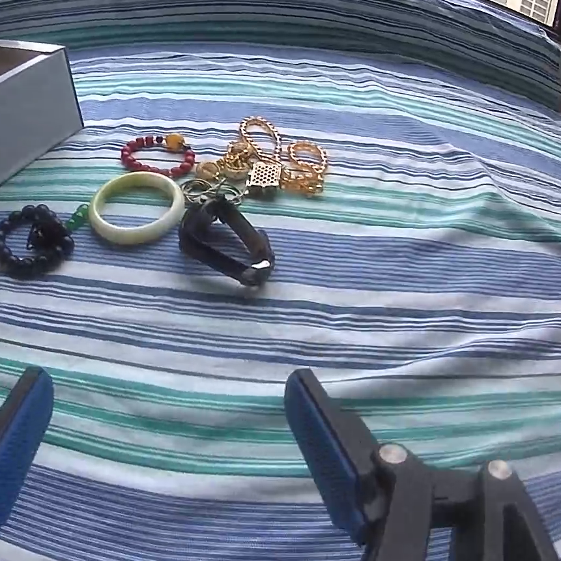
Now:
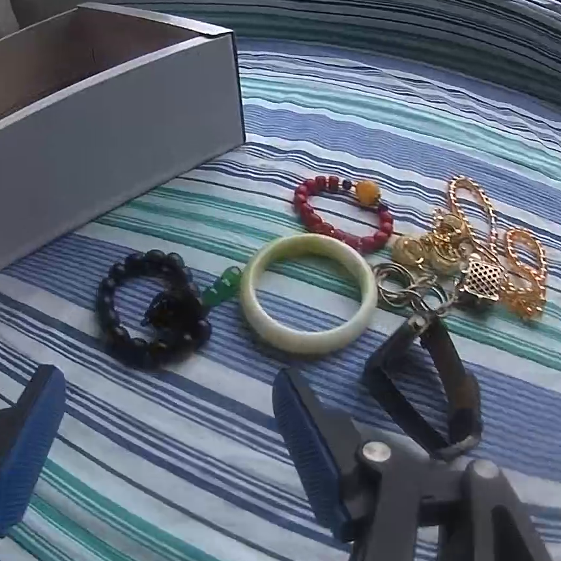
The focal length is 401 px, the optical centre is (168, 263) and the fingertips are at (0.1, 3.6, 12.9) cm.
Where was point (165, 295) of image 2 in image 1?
[39, 228]
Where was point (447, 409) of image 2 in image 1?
[251, 256]
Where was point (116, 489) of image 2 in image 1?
[31, 355]
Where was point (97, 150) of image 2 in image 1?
out of view
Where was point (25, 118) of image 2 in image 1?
out of view
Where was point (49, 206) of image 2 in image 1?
out of view
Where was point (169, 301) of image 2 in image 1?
[40, 227]
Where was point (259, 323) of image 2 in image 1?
[104, 231]
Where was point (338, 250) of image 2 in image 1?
[154, 179]
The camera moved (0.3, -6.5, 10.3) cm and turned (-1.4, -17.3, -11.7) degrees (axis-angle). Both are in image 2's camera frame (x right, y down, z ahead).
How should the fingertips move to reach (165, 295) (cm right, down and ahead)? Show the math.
In image 1: (39, 228)
Lens distortion: small
Corrected for the turn = (39, 228) rotated by (1.4, 17.3, 11.7) degrees = (173, 208)
Disparity in y = 208 - 295 = -87 px
Pixels from centre = 208 - 263 = -55 px
Depth = (focal length * move down - pixels from centre * move ahead) / disparity = (401 * (-6.5) - (-55) * 10.3) / (-87) = (-2606.5 - (-566.5)) / (-87) = -2040 / (-87) = 23.4 cm
Right of the camera = (x - centre x) * depth / focal length = (165 - 168) * 23.4 / 401 = -0.2 cm
Down from the camera = (y - centre y) * depth / focal length = (295 - 263) * 23.4 / 401 = 1.9 cm
From the fingertips = (right, down, depth) - fingertips = (-0.2, 1.9, 23.4) - (0.1, 3.6, 12.9) = (-0.3, -1.7, 10.5) cm
Between the fingers? no
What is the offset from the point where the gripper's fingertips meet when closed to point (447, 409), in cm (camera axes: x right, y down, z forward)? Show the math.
In image 1: (251, 256)
Lens distortion: too large to triangulate
Estimated depth ≈ 15.7 cm
Right of the camera ≈ 14.2 cm
Down from the camera ≈ 7.4 cm
From the fingertips = (right, down, depth) - fingertips = (14.2, 7.4, 15.7) - (0.1, 3.6, 12.9) = (14.1, 3.8, 2.8) cm
Between the fingers? no
